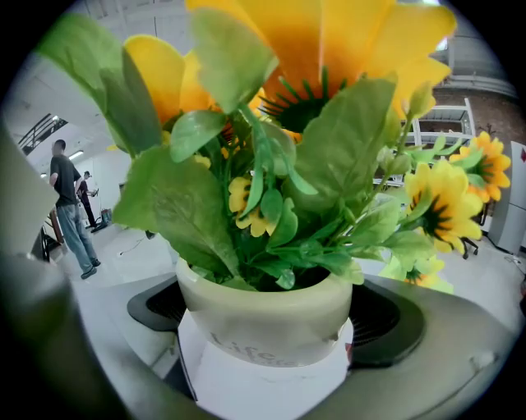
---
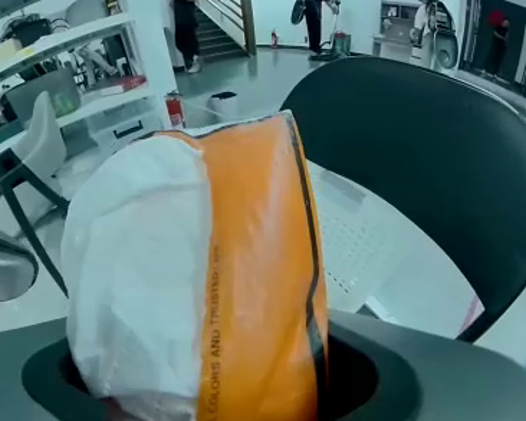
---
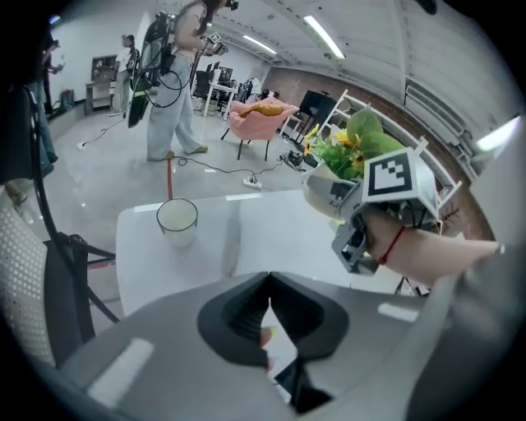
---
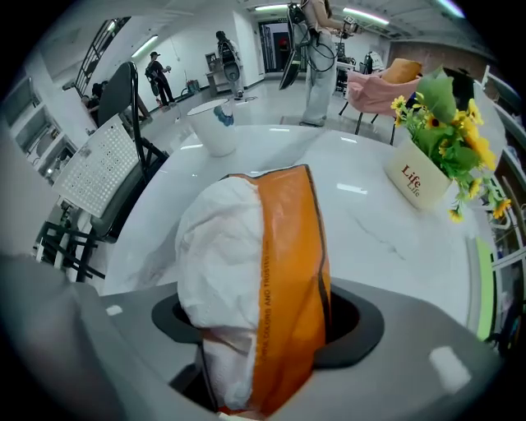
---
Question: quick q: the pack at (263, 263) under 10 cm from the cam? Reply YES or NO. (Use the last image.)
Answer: YES

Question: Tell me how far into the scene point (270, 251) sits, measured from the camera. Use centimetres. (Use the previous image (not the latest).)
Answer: From the lens, point (270, 251) is about 35.4 cm away.

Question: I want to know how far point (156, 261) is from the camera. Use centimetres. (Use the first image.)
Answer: The z-distance from the camera to point (156, 261) is 116.7 cm.

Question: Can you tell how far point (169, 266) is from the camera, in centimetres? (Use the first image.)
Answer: Measured from the camera, point (169, 266) is 107.5 cm away.

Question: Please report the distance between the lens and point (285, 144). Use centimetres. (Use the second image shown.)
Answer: The camera's distance to point (285, 144) comes out to 6.5 cm.

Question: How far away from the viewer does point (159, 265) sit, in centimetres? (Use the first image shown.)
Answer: From where the picture was taken, point (159, 265) is about 109.3 cm away.

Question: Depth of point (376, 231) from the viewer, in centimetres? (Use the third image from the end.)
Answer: The camera sees point (376, 231) at a depth of 30.7 cm.

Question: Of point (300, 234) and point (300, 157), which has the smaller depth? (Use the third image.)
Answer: Comparing point (300, 234) with point (300, 157), the nearer to the camera is point (300, 234).

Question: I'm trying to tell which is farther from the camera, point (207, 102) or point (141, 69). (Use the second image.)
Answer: Looking at point (207, 102) and point (141, 69), the one further back is point (207, 102).

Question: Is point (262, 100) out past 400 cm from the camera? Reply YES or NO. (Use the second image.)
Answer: NO

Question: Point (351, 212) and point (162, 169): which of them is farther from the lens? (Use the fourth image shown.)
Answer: When point (351, 212) and point (162, 169) are compared by camera distance, the farther is point (162, 169).

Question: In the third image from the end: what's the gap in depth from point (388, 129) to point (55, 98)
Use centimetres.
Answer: With point (388, 129) set to zero depth, point (55, 98) sits at 42.6 cm.

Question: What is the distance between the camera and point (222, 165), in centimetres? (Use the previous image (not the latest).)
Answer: As far as I can tell, point (222, 165) is 128.3 cm from the camera.

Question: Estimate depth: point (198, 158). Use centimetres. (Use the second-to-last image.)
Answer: Point (198, 158) appears at a camera distance of 119.0 cm.

